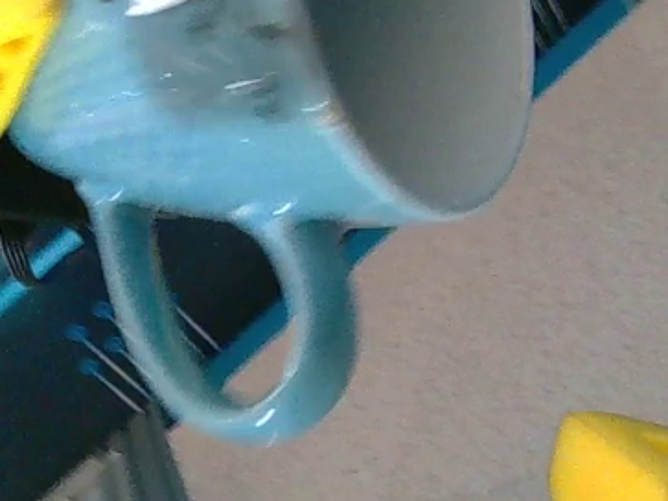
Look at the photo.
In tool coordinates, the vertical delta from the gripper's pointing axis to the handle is 0.8cm up.
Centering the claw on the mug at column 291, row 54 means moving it 0.6cm to the right and 4.4cm up.
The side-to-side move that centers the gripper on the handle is 1.0cm to the right.
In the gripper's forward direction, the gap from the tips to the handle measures 3.6cm.
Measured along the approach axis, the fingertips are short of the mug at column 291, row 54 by 2.8cm.
